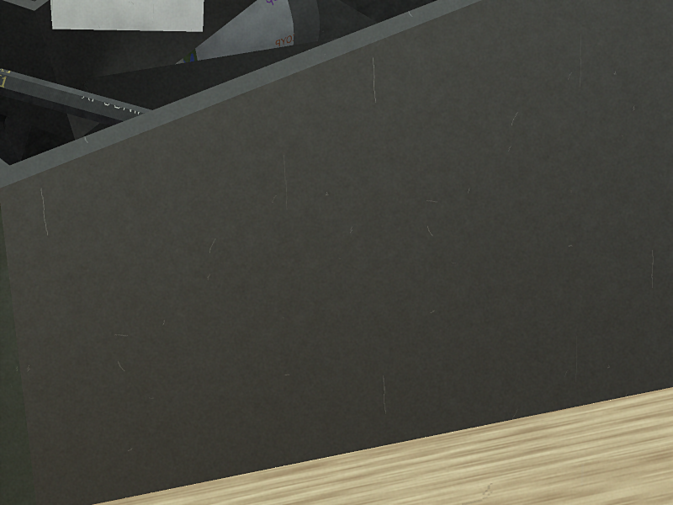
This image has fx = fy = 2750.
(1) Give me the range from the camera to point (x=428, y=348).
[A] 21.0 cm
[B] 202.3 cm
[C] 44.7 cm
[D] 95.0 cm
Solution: D
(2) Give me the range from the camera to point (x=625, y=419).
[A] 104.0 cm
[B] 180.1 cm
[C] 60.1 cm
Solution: C
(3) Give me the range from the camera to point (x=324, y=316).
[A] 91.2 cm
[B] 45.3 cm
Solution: A
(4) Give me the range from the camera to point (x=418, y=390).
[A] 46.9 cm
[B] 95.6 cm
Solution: B
